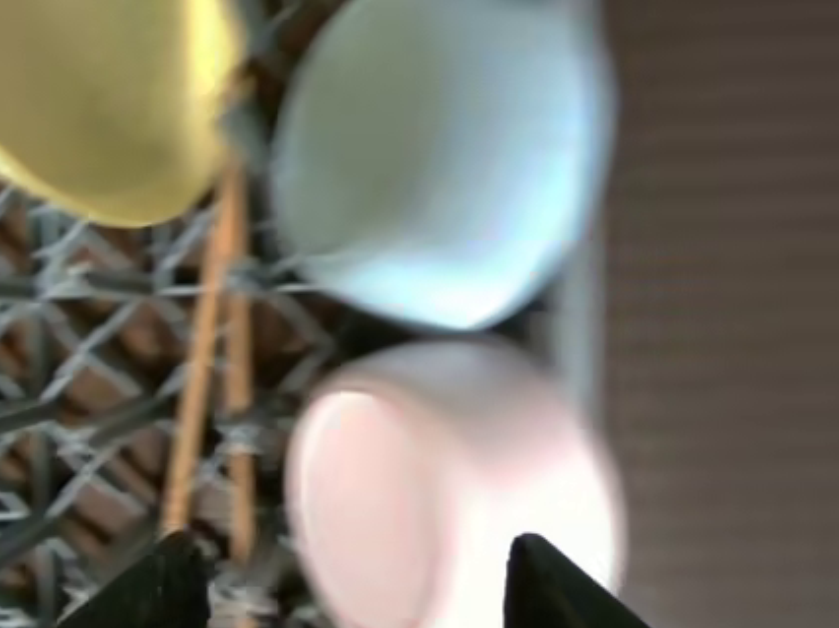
[request] I want to know the distance between the gripper fingertips and the yellow plate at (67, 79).
(a) 17.0 cm (b) 9.4 cm (c) 2.9 cm (d) 5.2 cm
[reply] a
